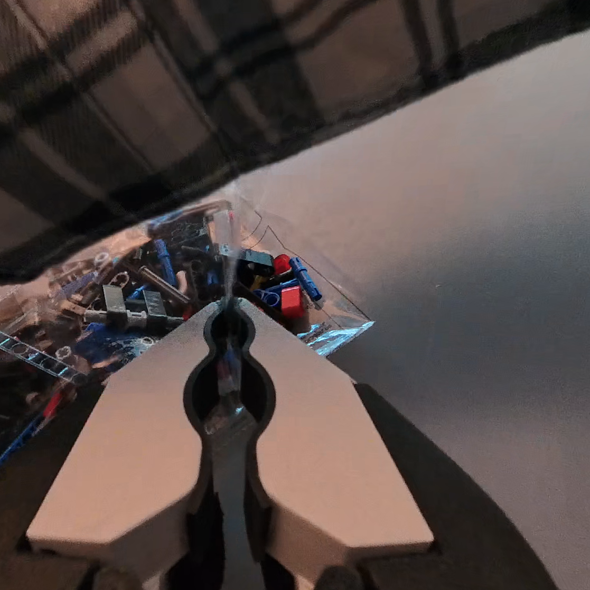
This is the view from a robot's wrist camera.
What depth would a depth sensor at the camera report for pixel (334, 530)? -> 2.5 inches
What depth would a depth sensor at the camera report for pixel (379, 478)? -> 2.9 inches
What depth would a depth sensor at the camera report for pixel (484, 78)? -> 10.6 inches
What depth would a depth sensor at the camera report for pixel (481, 347)? -> 6.9 inches
